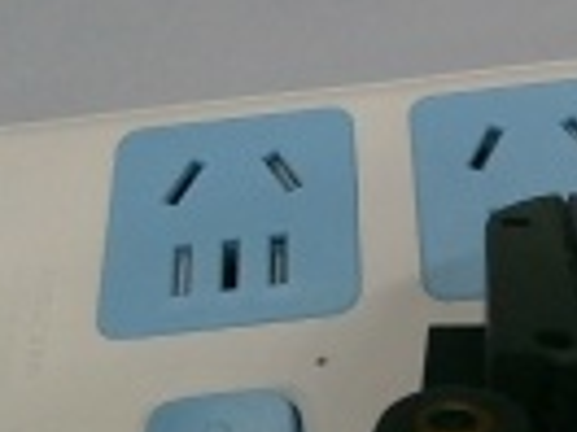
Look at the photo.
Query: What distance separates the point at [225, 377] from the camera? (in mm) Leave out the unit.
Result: 120
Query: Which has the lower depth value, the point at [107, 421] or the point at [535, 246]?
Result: point at [535, 246]
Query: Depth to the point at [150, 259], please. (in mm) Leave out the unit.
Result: 132
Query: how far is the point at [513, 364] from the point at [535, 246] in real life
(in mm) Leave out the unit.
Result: 19
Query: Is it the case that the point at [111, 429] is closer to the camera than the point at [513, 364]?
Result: No.
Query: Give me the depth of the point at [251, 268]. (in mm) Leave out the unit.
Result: 128
